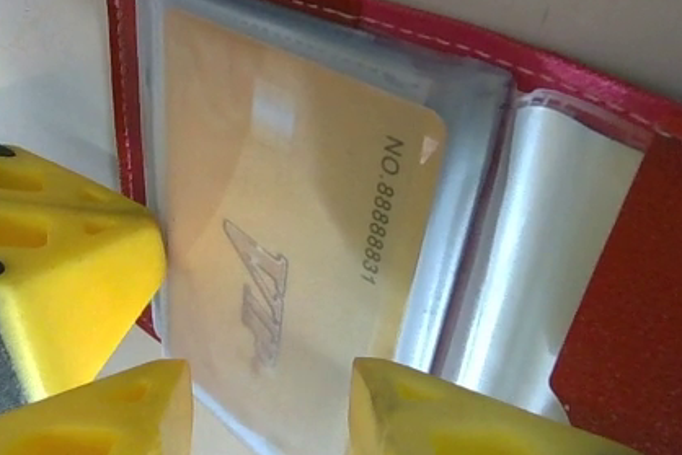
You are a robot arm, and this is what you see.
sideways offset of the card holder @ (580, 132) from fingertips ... Right: 3.5 cm.
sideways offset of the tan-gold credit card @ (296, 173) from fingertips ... Right: 0.4 cm.
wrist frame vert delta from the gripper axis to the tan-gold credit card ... Up: 2.6 cm.
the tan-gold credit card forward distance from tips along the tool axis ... 2.0 cm.
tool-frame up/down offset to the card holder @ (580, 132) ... Up: 4.2 cm.
